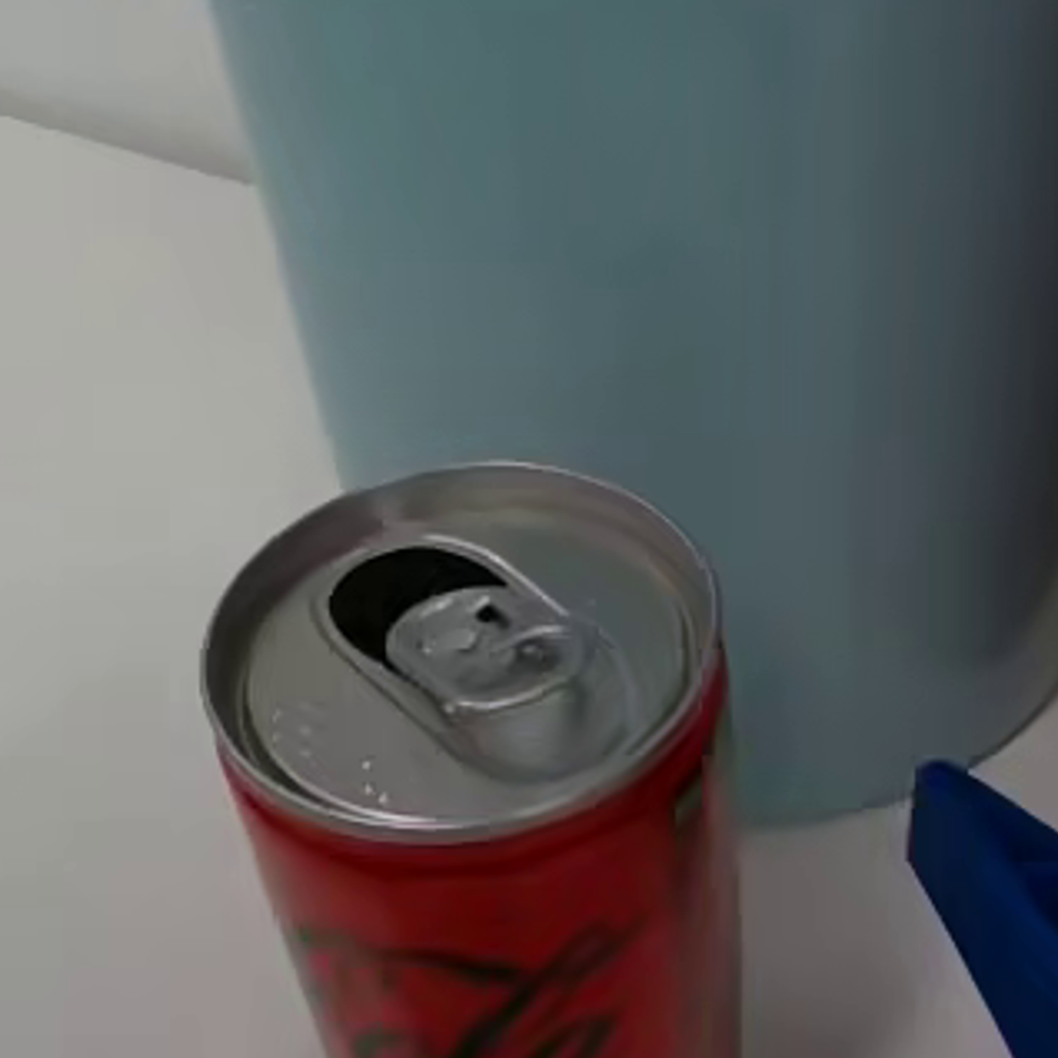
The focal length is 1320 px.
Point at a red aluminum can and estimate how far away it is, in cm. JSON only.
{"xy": [484, 903], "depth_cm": 11.4}
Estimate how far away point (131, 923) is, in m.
0.230
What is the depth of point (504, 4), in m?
0.150
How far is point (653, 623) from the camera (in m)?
0.126
